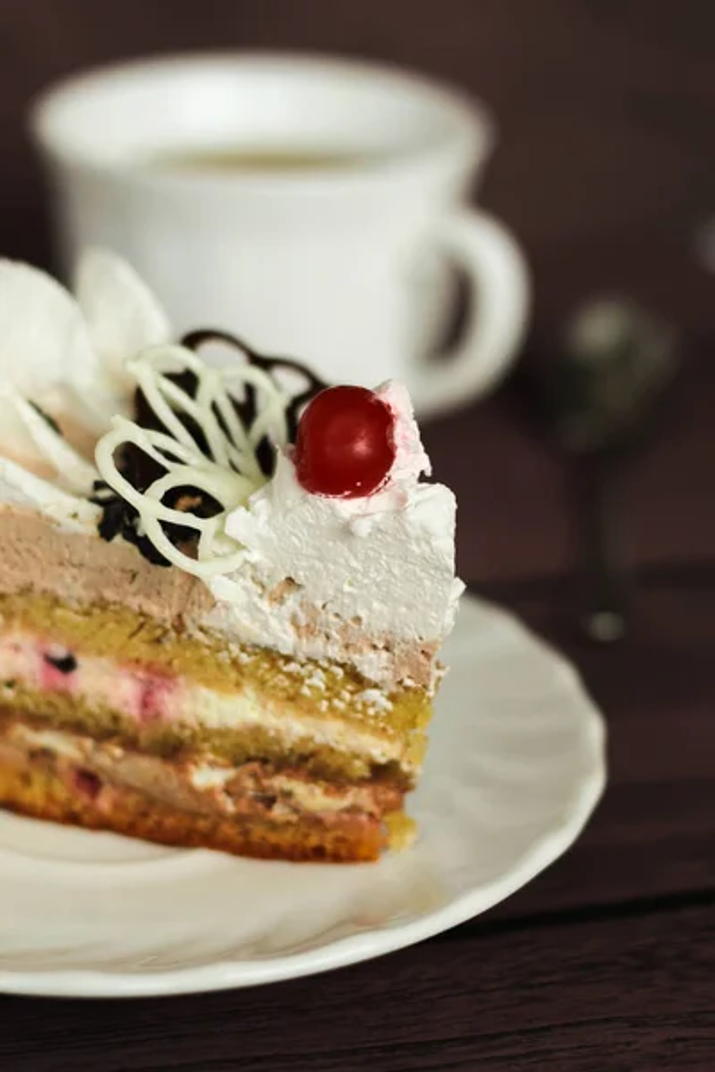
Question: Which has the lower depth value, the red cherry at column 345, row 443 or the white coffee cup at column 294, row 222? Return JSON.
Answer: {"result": "red cherry"}

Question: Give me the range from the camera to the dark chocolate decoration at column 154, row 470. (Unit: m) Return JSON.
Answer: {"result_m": 0.330}

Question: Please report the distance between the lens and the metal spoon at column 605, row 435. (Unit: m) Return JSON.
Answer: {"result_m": 0.493}

